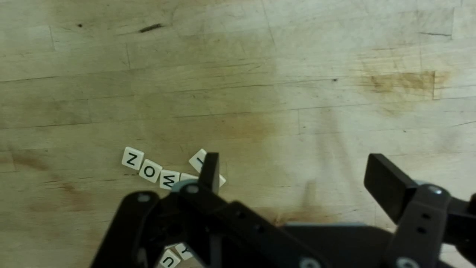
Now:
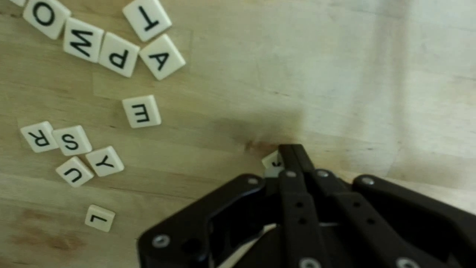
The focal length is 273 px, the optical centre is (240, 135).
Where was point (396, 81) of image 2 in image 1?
[353, 165]
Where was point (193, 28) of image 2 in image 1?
[226, 161]
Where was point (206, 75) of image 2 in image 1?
[238, 184]
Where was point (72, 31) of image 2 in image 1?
[164, 177]
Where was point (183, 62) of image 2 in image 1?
[224, 180]
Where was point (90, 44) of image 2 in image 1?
[173, 181]
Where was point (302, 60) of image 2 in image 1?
[291, 165]
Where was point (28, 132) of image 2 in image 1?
hidden
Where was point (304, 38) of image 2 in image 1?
[289, 153]
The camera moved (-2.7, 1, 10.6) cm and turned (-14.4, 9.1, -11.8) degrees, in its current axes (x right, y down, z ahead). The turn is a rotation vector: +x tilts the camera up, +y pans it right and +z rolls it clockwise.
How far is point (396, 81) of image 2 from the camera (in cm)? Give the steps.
Same point in image 1: (353, 165)
Lens distortion: small
Without the rotation = (353, 165) rotated by (14.4, -9.1, 11.8) degrees = (304, 114)
Disparity in x = 304 - 396 = -92 px
Pixels from centre = 304 - 240 = 64 px
Depth = (focal length * move right - pixels from centre * move ahead) / disparity = (273 * (-2.7) - 64 * 10.6) / (-92) = (-737.1 - 678.4) / (-92) = -1415.5 / (-92) = 15.4 cm
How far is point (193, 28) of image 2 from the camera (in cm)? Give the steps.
Same point in image 1: (226, 161)
Lens distortion: small
Without the rotation = (226, 161) rotated by (14.4, -9.1, 11.8) degrees = (184, 84)
Disparity in y = 84 - 28 = 56 px
Pixels from centre = 84 - 135 = -51 px
Depth = (focal length * move down - pixels from centre * move ahead) / disparity = (273 * 1 - (-51) * 10.6) / 56 = (273 - (-540.6)) / 56 = 813.6 / 56 = 14.5 cm
